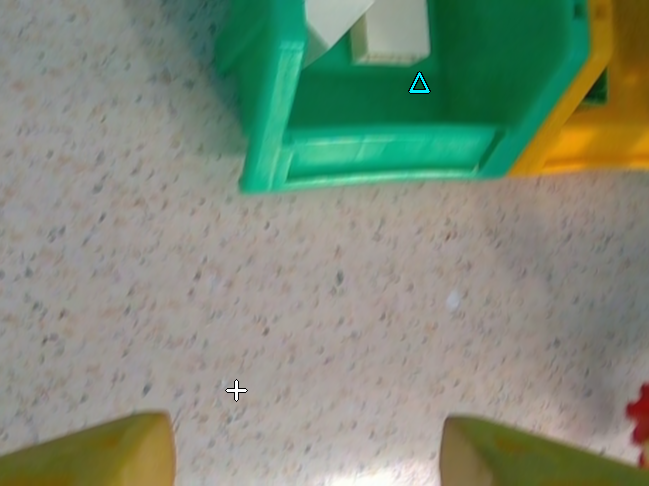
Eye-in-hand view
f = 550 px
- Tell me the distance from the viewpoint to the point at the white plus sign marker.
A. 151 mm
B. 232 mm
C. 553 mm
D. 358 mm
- B
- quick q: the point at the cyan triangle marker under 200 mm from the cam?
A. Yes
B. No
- B
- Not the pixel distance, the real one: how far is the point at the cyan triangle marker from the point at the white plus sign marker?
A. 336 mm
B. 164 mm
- B
